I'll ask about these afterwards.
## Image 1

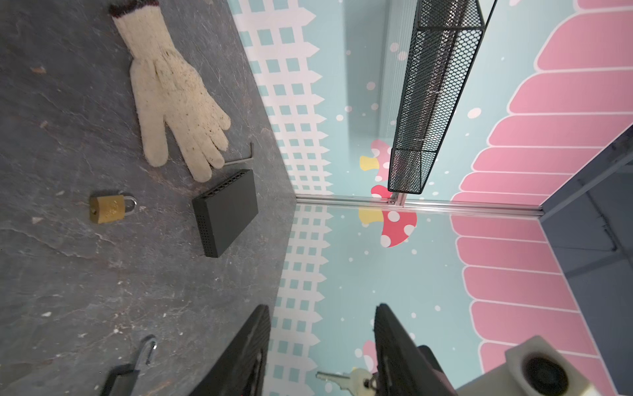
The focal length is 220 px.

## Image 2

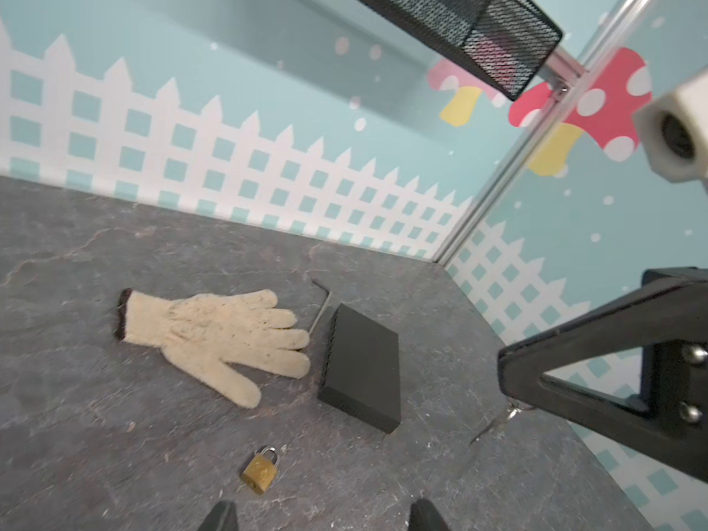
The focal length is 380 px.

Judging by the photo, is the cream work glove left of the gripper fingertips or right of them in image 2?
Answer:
Left
